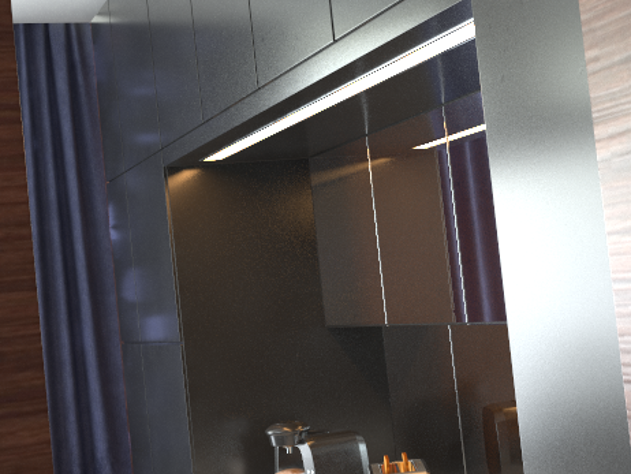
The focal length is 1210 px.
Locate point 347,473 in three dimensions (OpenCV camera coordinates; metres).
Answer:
(0.09, 0.68, 3.51)

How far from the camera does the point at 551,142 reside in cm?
164

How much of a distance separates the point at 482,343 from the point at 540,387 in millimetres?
1589

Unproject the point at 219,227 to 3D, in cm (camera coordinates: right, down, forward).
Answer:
(-30, -3, 379)

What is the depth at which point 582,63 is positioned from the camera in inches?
61.2

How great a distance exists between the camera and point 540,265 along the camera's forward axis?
5.57 feet

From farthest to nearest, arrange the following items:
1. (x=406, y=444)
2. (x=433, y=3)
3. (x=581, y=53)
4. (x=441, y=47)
(x=406, y=444) > (x=441, y=47) > (x=433, y=3) > (x=581, y=53)

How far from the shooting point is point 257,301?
381 centimetres

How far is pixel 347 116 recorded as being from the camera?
3.03 meters

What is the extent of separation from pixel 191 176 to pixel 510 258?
212 cm

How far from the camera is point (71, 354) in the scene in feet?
15.0

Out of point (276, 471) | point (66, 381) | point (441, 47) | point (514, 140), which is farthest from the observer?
point (66, 381)

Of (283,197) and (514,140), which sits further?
(283,197)

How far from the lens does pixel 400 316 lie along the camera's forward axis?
3.33m

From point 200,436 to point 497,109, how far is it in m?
2.20

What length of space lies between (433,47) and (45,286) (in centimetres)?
271

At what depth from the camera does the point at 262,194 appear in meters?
3.85

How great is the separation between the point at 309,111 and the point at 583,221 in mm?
1354

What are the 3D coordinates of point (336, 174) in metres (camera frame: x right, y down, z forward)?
(0.07, -0.19, 3.69)

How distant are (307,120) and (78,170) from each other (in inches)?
71.8

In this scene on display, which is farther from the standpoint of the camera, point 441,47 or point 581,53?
point 441,47

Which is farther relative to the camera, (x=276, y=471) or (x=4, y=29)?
(x=276, y=471)

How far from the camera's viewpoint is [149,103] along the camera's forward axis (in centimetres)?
384
